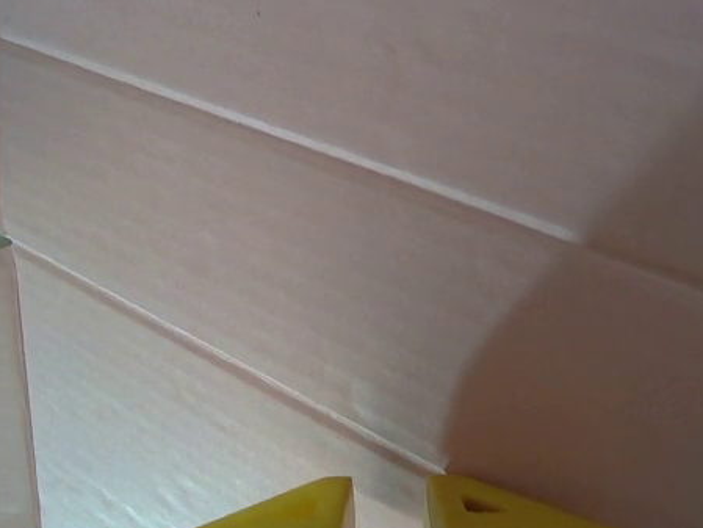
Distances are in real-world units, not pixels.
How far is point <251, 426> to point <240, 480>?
0.6 in
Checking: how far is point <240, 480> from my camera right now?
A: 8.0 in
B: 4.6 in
B
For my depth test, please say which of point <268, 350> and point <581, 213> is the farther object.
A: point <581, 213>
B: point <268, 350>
B
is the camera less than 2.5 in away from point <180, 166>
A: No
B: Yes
A
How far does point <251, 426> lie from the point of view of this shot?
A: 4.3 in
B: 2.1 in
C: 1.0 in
A
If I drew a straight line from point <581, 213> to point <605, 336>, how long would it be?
0.6 in
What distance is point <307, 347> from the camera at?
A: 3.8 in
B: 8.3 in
A
